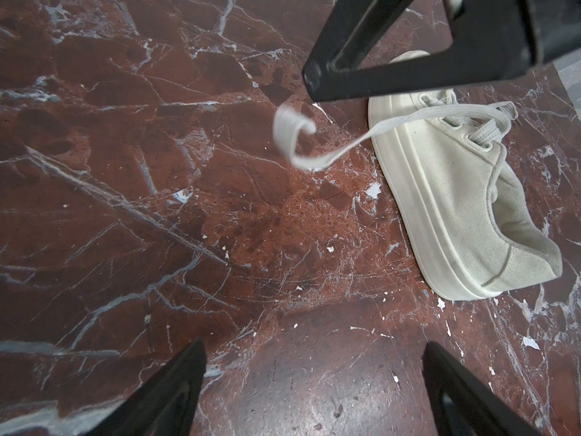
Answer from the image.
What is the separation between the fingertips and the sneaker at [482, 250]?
172 mm
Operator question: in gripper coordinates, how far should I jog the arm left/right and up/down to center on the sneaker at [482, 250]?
right by 138 mm, down by 22 mm
